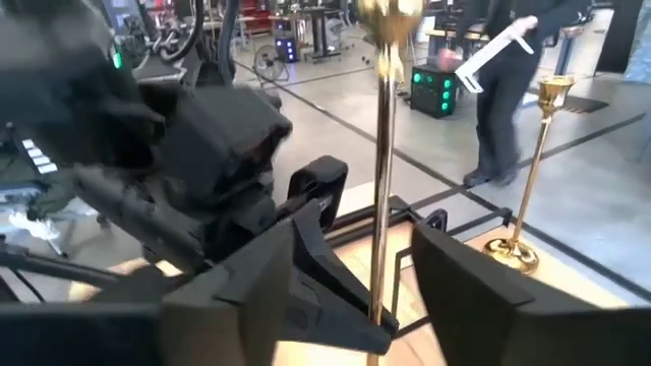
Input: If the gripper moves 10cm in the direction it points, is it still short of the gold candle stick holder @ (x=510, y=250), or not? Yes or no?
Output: yes
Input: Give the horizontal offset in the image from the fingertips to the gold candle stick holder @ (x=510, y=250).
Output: That's 24.1cm right.
